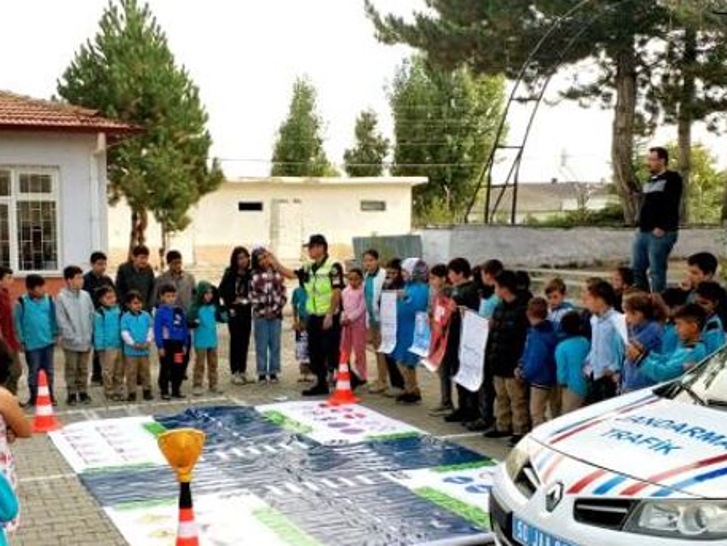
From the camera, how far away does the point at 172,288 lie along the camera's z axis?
1170 centimetres

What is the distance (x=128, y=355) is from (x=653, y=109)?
48.6 feet

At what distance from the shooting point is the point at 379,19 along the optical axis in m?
22.2

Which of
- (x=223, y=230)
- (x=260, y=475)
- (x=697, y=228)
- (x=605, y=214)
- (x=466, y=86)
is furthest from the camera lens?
(x=466, y=86)

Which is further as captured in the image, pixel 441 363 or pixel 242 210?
pixel 242 210

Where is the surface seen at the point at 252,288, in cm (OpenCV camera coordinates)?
(-147, 21, 1241)

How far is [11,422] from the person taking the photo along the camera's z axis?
4.38m

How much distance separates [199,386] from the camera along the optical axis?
40.4 feet

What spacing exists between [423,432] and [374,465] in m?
1.51

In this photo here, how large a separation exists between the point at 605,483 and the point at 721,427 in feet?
2.40

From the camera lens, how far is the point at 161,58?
3292 cm

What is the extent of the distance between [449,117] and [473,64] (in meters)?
29.5

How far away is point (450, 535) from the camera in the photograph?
6.31 metres

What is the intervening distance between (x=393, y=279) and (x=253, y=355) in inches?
184

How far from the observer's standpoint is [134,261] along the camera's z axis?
1256 centimetres

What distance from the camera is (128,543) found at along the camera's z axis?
633 cm

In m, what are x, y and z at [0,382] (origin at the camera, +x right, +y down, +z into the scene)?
(-1.79, 0.54, 4.60)

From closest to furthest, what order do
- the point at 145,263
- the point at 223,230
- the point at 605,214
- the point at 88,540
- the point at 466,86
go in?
the point at 88,540 → the point at 145,263 → the point at 605,214 → the point at 223,230 → the point at 466,86

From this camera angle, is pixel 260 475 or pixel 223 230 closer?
pixel 260 475

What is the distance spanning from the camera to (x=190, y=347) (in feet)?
40.1

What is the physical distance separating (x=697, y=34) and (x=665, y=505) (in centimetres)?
1838

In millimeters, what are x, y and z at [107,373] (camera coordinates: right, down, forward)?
(-3199, 1252, 11685)

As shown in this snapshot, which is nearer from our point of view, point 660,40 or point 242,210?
point 660,40
